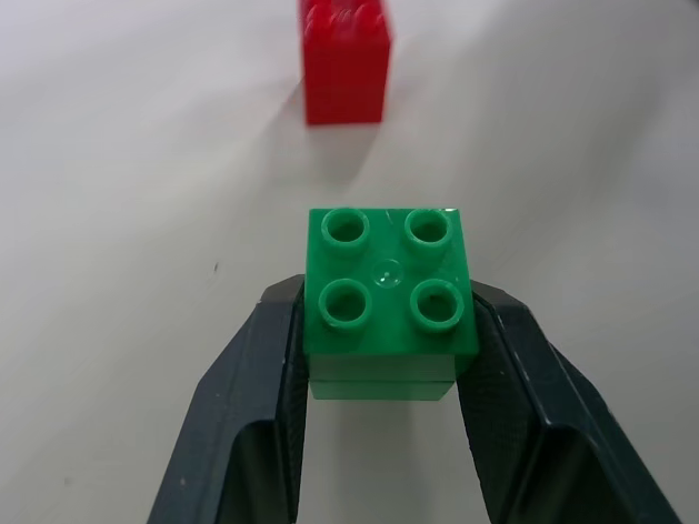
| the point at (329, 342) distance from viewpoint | 8 centimeters |
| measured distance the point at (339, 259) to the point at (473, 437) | 4 centimeters |
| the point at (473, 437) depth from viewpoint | 8 centimeters |
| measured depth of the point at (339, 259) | 9 centimeters |
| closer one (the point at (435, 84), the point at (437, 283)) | The point at (437, 283) |
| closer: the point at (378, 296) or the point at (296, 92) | The point at (378, 296) |
